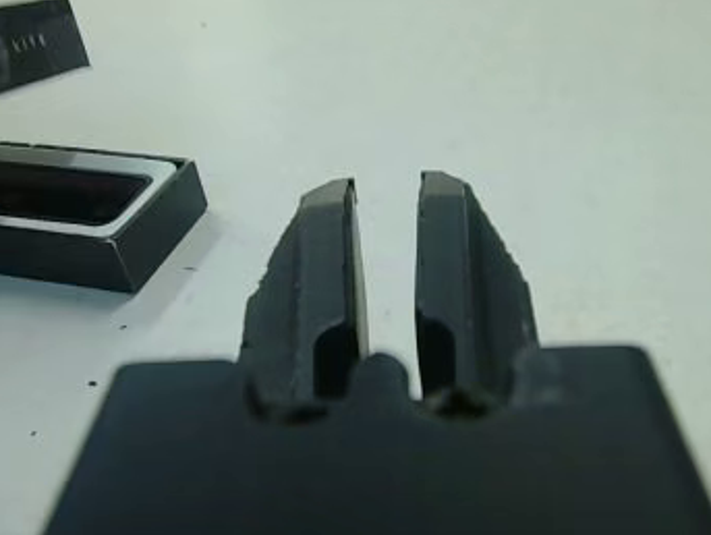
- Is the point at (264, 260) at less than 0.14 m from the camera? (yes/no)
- No.
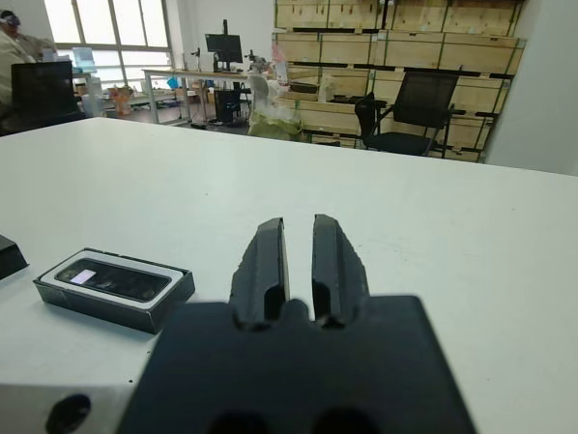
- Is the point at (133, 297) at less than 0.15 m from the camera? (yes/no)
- No.
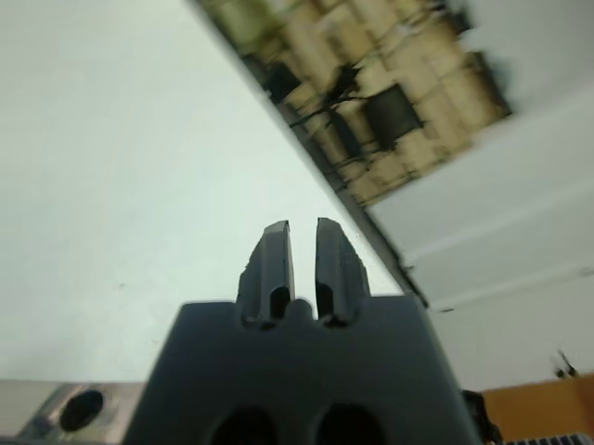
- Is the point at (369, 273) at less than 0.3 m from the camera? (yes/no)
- No.
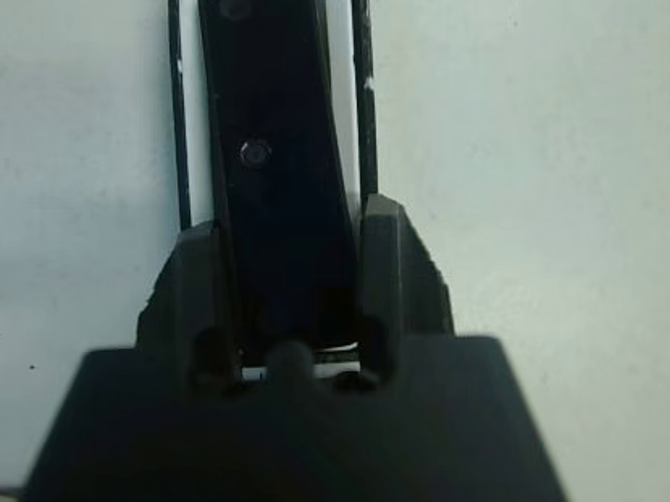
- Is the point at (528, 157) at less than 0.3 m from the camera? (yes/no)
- Yes.
